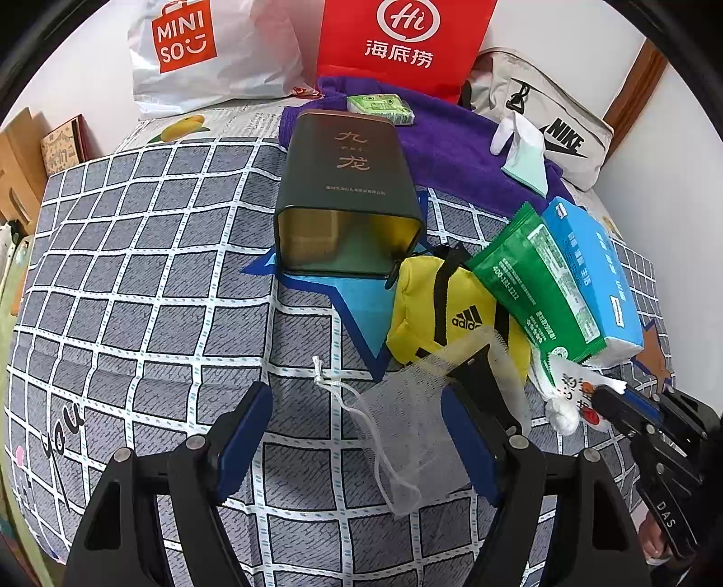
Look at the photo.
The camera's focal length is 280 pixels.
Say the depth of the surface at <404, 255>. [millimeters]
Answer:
Approx. 166 millimeters
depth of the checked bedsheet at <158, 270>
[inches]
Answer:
Approx. 6.2 inches
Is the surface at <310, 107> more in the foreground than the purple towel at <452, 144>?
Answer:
Yes
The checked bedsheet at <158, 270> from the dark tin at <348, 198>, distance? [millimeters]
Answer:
Approx. 140 millimeters
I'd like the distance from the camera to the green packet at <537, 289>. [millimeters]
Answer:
Approx. 144 millimeters
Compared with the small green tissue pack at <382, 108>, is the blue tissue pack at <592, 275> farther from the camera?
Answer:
No
